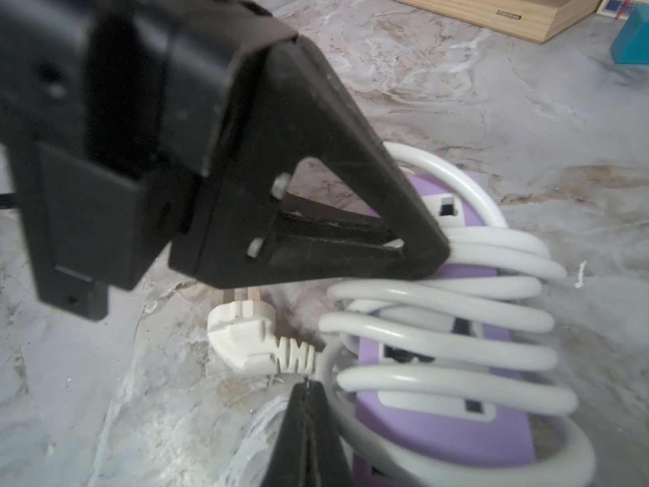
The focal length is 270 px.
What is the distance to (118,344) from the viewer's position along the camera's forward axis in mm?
158

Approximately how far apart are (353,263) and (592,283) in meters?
0.142

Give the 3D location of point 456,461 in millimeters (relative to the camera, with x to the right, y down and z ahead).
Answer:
(36, 55, 76)

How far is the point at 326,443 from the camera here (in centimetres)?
6.3

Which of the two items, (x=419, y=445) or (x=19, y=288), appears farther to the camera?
(x=19, y=288)

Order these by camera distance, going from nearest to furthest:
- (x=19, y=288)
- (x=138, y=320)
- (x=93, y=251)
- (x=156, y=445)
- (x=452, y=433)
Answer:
(x=93, y=251) < (x=452, y=433) < (x=156, y=445) < (x=138, y=320) < (x=19, y=288)

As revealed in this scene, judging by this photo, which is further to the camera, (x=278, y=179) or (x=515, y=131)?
(x=515, y=131)

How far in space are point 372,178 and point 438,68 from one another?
0.268 meters

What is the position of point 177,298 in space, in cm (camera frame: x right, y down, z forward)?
(-9.5, 3.3, 17.0)

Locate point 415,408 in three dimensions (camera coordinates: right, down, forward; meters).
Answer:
(0.026, 0.045, 0.082)

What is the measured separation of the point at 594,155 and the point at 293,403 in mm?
243

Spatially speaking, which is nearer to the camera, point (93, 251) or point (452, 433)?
point (93, 251)

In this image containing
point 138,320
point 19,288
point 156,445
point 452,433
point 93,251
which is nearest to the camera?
point 93,251

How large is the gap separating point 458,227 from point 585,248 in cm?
11.1

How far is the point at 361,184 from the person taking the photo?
0.072m

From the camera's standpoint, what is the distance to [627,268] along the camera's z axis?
0.152 meters

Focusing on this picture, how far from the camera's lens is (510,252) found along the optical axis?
0.312 feet

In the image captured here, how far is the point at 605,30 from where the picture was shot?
0.896 ft

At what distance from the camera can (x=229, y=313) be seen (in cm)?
12.5

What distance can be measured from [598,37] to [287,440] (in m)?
0.401

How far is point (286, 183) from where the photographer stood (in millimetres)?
66

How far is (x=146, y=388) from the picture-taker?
5.64 inches

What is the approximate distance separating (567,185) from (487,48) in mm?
178
